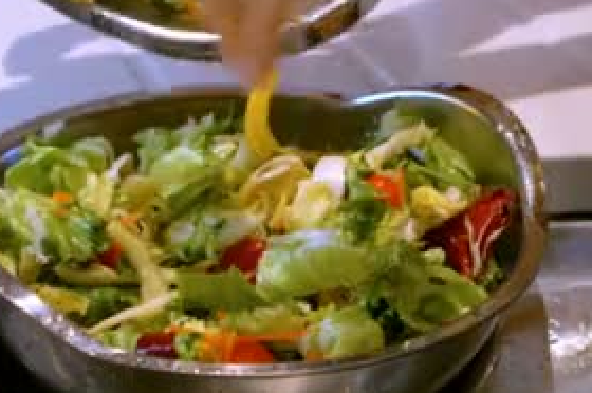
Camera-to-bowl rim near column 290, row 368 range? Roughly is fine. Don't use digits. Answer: Thirty-seven inches.
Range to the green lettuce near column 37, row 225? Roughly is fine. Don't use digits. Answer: Forty inches.
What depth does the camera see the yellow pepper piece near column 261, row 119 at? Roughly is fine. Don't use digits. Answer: Forty-three inches.
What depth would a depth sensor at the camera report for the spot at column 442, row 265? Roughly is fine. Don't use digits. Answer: Forty-one inches.
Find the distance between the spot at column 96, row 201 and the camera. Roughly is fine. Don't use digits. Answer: Forty-two inches.
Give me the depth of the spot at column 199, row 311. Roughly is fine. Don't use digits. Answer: Forty inches.
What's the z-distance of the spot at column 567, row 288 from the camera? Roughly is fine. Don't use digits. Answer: Forty-four inches.
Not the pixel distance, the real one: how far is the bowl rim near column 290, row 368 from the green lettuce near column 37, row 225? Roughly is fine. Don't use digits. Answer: Six inches.
